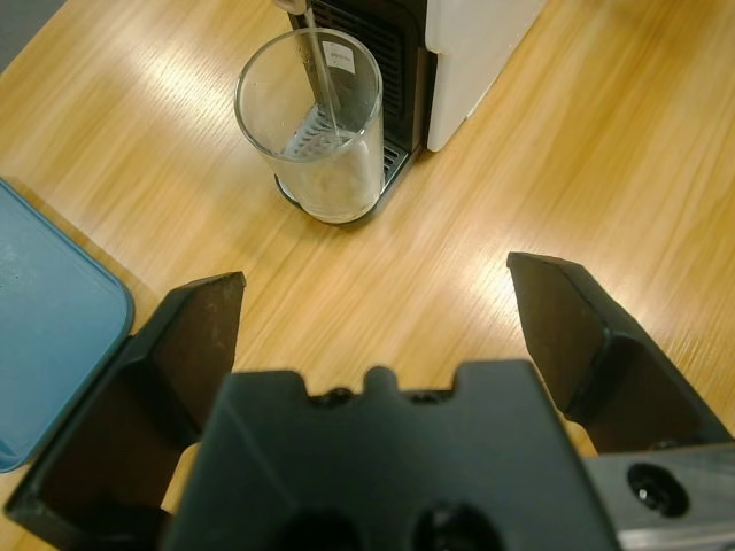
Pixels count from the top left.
* **closest between the spot at pixel (154, 462) and the spot at pixel (548, 250):** spot at pixel (154, 462)
* **the spot at pixel (504, 304) z-depth (meters):** 0.245
* **farther from lens, the spot at pixel (82, 115) or the spot at pixel (652, 147):** spot at pixel (82, 115)
* **depth at the spot at pixel (84, 209) (meters):** 0.282
* **the spot at pixel (154, 462) / the spot at pixel (84, 209) distance (meters):** 0.301
